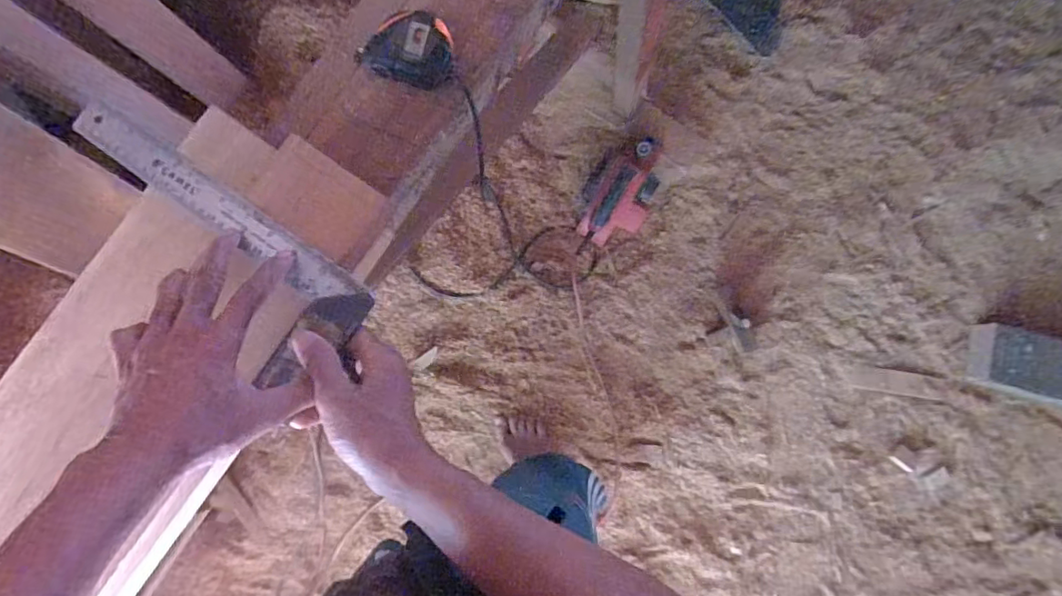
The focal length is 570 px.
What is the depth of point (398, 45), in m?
0.53
